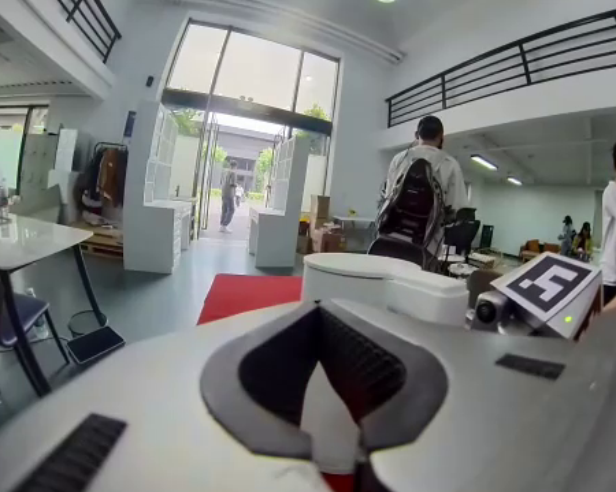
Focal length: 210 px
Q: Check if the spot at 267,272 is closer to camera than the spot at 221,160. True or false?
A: true
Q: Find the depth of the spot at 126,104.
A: 6.5 feet
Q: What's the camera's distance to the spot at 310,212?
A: 11.8 feet
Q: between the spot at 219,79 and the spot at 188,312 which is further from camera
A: the spot at 219,79
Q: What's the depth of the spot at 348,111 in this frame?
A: 10.8 feet
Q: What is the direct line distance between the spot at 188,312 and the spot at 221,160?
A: 8.8 feet
